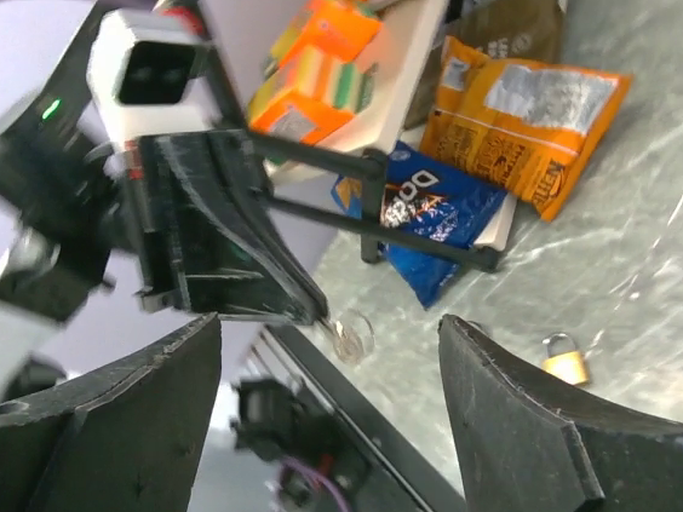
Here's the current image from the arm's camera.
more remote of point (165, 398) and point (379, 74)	point (379, 74)
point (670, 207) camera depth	45.0 cm
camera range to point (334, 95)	50.1 cm
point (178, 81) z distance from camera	25.9 cm
